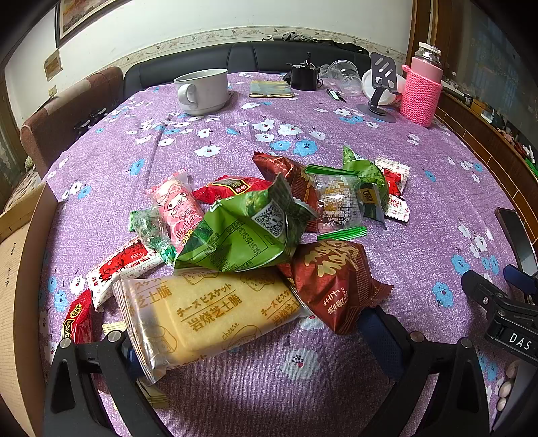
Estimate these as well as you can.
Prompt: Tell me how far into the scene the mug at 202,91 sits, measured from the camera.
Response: approx. 23.3 cm

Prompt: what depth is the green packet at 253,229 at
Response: approx. 8.3 cm

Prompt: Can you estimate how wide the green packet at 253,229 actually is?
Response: approx. 3.1 cm

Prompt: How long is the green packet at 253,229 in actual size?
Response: approx. 6.5 cm

